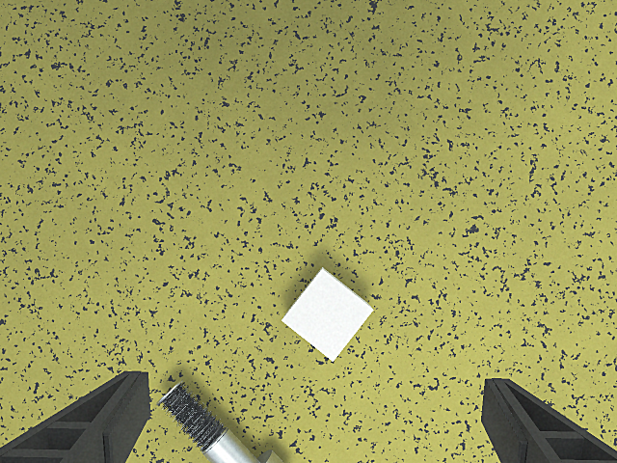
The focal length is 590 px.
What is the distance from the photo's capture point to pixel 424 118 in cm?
35.6

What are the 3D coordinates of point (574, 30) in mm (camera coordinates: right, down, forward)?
(162, -123, 355)

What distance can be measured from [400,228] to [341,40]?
0.12 meters

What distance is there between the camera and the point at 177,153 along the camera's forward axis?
359mm

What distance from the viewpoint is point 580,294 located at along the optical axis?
350mm

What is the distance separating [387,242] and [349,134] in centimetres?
6.9

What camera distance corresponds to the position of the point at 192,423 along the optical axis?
0.33m

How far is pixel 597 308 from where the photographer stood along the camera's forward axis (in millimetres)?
350

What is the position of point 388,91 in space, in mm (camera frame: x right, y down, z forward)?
(49, -85, 357)

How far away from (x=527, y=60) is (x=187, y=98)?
0.21m

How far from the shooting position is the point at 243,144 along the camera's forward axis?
358mm

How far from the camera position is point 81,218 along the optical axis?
359 mm

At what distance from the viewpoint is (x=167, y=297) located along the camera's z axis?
356 mm

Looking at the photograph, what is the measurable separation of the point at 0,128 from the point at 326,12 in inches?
8.33
